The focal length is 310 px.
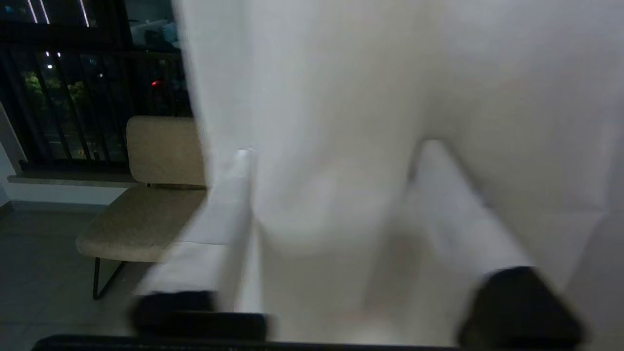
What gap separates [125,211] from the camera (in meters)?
1.663

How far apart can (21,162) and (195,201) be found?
129.4cm

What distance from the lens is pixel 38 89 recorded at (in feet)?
6.155

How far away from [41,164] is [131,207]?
1.002 meters

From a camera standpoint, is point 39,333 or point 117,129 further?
point 117,129

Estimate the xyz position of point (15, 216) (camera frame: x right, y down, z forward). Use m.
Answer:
(-1.981, 0.236, 2.099)

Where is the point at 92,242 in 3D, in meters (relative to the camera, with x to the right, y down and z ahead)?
(-1.016, 0.283, 1.453)

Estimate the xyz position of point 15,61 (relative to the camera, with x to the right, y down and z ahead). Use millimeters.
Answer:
(-1691, -692, 1787)

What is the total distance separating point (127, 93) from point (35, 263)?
112.0 cm

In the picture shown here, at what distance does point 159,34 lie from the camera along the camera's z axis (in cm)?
174.4

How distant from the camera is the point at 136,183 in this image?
2100 millimetres

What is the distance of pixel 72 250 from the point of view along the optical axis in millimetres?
1902

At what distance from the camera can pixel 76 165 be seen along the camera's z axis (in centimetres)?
216.8

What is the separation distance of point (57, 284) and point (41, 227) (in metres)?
0.554

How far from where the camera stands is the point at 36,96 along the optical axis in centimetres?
190.2

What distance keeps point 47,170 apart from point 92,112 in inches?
22.53

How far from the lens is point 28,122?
6.542 feet

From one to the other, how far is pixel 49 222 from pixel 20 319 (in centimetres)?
74.2

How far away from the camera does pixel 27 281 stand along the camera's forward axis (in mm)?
1715
